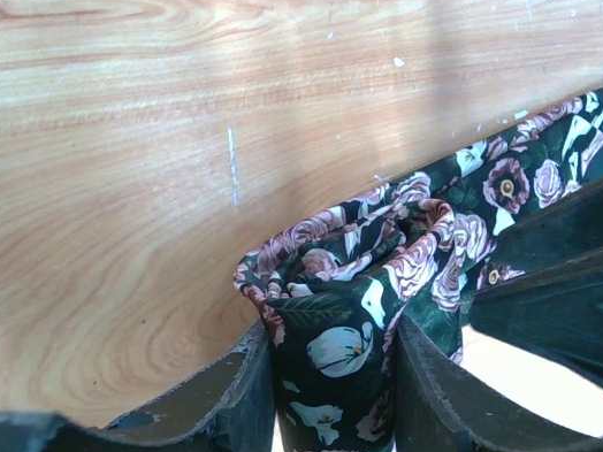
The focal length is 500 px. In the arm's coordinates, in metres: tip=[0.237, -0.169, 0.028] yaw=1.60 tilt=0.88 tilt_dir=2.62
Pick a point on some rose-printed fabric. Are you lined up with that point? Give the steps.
Rose-printed fabric: pixel (355, 281)
Where the gripper would land, going straight down: (299, 306)
Error right in the picture ≈ -0.012 m (as if seen from straight overhead; perspective puts the point's pixel right of the landing spot)
Error up in the picture ≈ 0.018 m
Picture right, in the arm's axes = (cos(yaw), sin(yaw)) = (cos(1.60), sin(1.60)) = (-0.029, 1.000)
Picture up, in the arm's axes = (-sin(yaw), cos(yaw)) = (-1.000, -0.029)
Move = error right × picture right + error up × picture up = -0.012 × (-0.029, 1.000) + 0.018 × (-1.000, -0.029) = (-0.018, -0.013) m
New position = tip + move = (0.237, -0.169) + (-0.018, -0.013) = (0.219, -0.182) m
Distance to move = √((-0.018)² + (-0.013)²) = 0.022 m
Lined up (within 0.02 m)? 0.022 ≥ 0.02, so no
